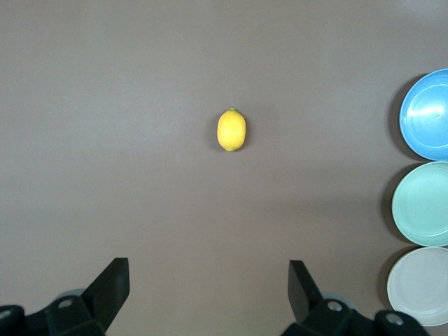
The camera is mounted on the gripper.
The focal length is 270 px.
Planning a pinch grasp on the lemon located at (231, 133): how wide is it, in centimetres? 5.9cm
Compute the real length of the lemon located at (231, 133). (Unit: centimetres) Looks like 9.0cm.
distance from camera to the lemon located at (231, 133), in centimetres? About 56.5cm from the camera.
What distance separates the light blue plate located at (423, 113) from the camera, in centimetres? About 59.8cm from the camera.
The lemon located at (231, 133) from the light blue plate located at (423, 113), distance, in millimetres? I get 433mm.
